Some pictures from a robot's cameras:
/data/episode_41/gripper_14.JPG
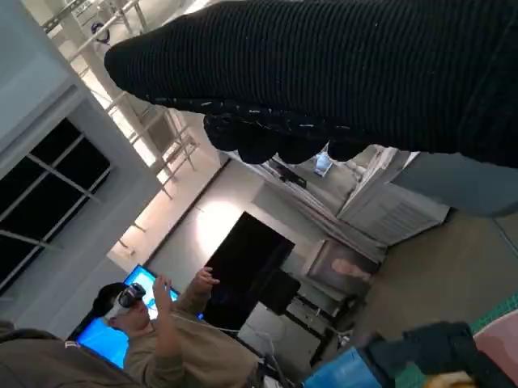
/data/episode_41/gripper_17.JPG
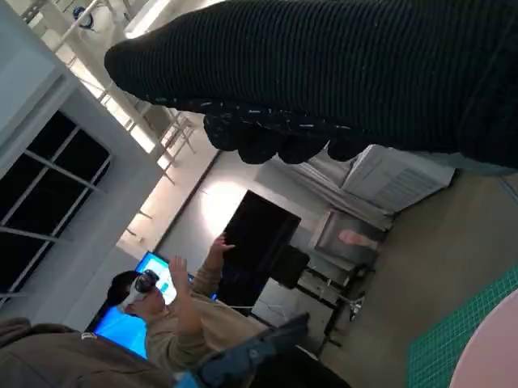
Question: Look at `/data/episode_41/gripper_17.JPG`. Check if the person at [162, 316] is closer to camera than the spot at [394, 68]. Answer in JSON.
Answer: {"estimate": false}

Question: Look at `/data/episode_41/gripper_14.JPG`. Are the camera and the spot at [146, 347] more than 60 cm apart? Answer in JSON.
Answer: {"estimate": true}

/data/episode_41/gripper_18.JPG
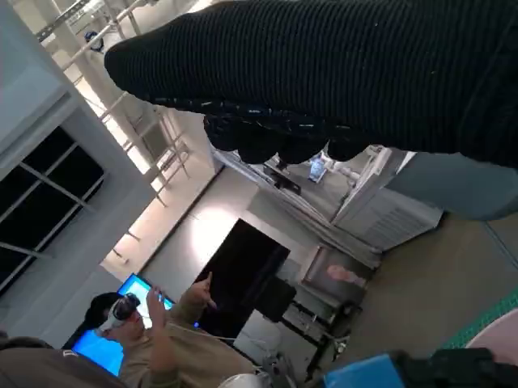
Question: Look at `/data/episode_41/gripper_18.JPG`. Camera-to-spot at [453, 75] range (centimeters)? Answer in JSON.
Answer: {"estimate_cm": 6.0}

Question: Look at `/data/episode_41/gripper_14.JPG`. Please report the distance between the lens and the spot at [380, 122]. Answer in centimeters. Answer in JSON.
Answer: {"estimate_cm": 7.1}

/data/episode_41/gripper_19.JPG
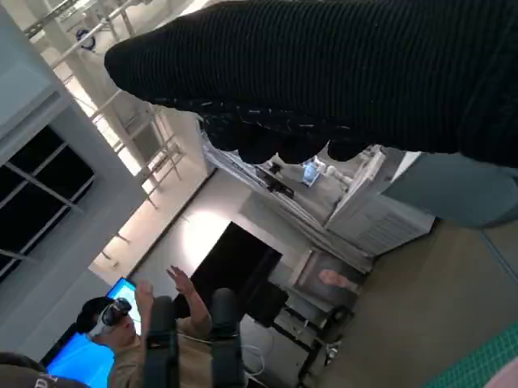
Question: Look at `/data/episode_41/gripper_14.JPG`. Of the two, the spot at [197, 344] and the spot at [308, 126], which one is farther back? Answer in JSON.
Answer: {"estimate": "spot at [197, 344]"}

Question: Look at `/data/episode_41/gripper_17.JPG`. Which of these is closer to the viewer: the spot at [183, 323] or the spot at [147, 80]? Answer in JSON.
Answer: {"estimate": "spot at [147, 80]"}

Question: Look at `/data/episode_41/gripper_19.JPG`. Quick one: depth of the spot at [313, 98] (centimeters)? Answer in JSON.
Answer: {"estimate_cm": 6.7}

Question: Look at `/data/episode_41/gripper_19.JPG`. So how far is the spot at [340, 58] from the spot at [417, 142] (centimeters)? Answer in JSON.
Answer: {"estimate_cm": 2.2}

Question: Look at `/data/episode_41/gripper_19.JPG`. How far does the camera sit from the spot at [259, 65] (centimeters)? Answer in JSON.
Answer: {"estimate_cm": 6.7}

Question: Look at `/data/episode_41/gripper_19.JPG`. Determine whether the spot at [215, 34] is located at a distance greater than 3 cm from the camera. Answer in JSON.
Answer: {"estimate": true}

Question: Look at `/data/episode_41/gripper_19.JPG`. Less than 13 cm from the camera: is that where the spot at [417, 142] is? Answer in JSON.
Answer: {"estimate": true}

